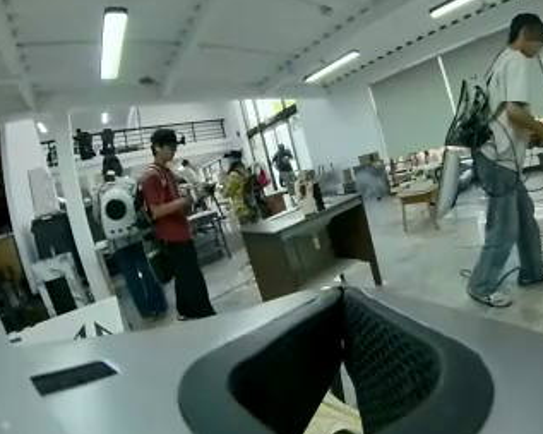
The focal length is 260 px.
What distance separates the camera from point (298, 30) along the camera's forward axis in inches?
114.23

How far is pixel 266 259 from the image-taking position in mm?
1638

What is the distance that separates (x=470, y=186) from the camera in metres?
3.302

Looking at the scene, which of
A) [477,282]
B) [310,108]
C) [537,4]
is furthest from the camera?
[310,108]

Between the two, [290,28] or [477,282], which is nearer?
[477,282]

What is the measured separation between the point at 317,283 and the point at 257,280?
41.3 centimetres

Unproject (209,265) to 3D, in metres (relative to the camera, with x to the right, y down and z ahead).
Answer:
(-0.905, 0.703, 3.956)

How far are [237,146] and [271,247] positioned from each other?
13.211 ft

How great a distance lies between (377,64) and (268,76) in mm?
2108

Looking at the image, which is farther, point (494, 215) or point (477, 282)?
point (477, 282)

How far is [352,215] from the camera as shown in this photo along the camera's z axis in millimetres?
1897

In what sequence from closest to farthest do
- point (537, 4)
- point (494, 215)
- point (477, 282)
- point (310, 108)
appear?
point (494, 215), point (477, 282), point (537, 4), point (310, 108)

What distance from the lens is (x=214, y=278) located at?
3332 mm

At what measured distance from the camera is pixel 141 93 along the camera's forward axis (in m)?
3.571

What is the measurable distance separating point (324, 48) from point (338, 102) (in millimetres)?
1542

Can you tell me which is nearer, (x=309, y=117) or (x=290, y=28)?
(x=290, y=28)

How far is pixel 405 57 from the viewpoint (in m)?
3.595

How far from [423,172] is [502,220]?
1.825 meters

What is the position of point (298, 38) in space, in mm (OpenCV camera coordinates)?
(265, -2488, 3123)

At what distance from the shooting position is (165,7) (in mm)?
2058

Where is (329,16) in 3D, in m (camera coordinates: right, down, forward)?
(0.603, -2.516, 2.609)

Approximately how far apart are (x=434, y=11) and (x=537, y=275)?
9.725 ft

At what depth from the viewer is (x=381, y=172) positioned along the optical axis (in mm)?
4592
